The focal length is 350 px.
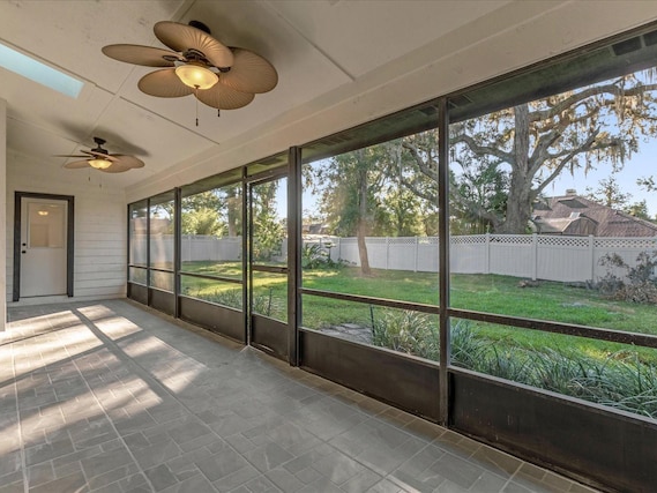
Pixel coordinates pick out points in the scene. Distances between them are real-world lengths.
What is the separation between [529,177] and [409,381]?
1.68 meters

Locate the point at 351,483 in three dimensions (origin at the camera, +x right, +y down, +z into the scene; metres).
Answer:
(0.12, 1.25, 1.86)

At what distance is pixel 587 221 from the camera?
2.05 m

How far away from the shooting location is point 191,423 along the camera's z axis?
2495 millimetres

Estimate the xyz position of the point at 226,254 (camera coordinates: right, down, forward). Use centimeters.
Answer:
(-143, 11, 499)

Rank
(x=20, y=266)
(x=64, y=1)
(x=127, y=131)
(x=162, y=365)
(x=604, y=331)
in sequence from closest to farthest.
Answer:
(x=604, y=331) < (x=64, y=1) < (x=162, y=365) < (x=127, y=131) < (x=20, y=266)

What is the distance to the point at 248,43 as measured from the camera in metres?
2.67

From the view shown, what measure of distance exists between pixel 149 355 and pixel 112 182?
534 centimetres

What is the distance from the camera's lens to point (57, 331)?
501cm

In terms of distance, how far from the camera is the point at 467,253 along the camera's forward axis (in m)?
2.53

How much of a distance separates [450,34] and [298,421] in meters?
2.76

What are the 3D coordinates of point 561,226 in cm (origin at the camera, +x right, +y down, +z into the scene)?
(143, -12, 216)

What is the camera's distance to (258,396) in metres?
2.93

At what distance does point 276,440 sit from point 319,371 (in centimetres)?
118

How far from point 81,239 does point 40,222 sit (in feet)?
2.55

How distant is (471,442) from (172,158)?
534cm

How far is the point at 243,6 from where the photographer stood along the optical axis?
2362 millimetres

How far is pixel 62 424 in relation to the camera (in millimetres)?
2488

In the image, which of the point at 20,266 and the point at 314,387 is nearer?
the point at 314,387

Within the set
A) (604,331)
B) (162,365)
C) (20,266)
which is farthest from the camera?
(20,266)

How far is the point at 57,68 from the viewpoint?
367cm

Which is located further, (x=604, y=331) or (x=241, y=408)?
(x=241, y=408)
